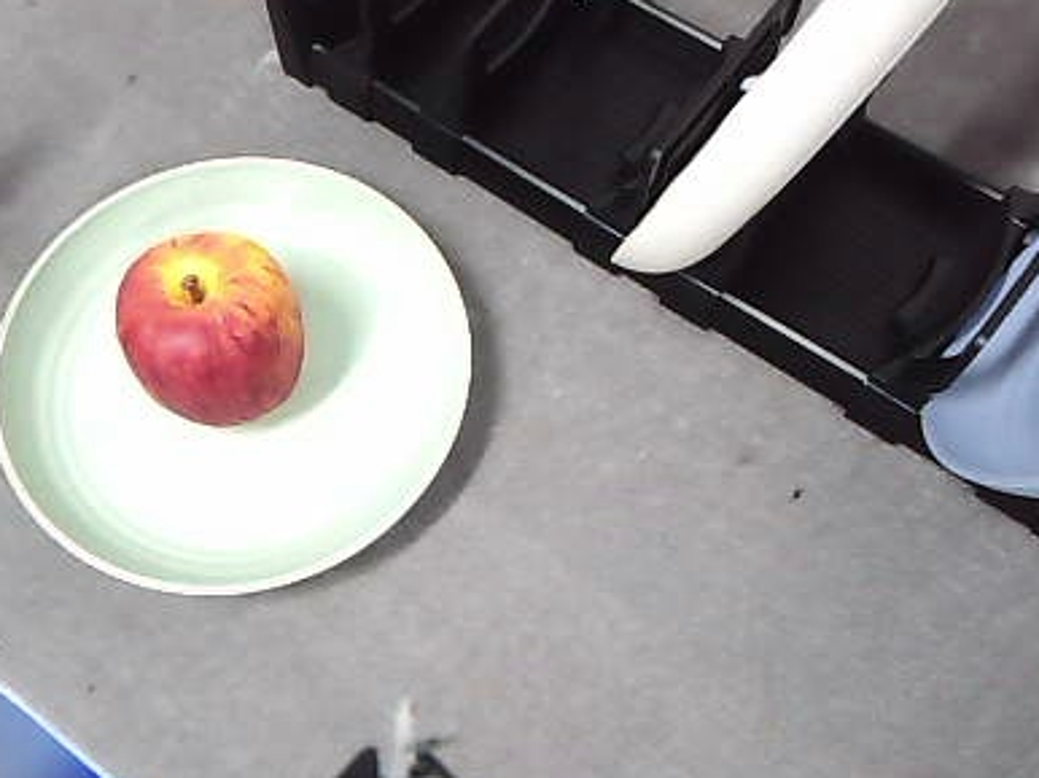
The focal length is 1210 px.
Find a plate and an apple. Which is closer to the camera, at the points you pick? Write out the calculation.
Plate: pixel (353, 429), depth ~ 49.8 cm
Apple: pixel (211, 324), depth ~ 45.0 cm
Comparison: 45.0 < 49.8
Closer: apple
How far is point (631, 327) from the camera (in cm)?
51.1
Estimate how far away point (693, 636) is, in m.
0.467
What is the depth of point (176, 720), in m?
0.472
